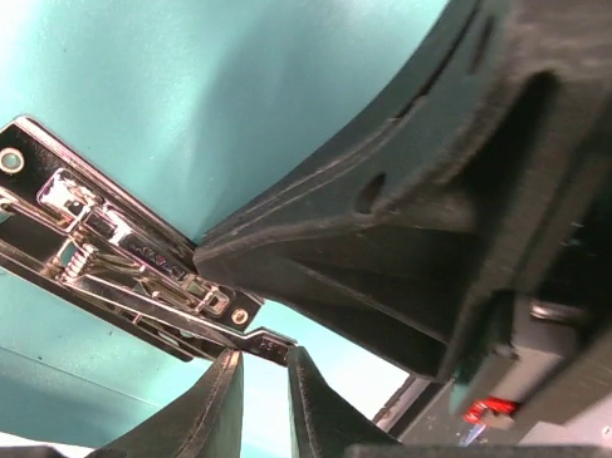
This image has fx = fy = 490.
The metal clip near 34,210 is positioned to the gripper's left.
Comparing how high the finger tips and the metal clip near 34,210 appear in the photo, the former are lower.
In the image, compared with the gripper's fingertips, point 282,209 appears higher.
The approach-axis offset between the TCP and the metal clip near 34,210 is 2.4 cm.
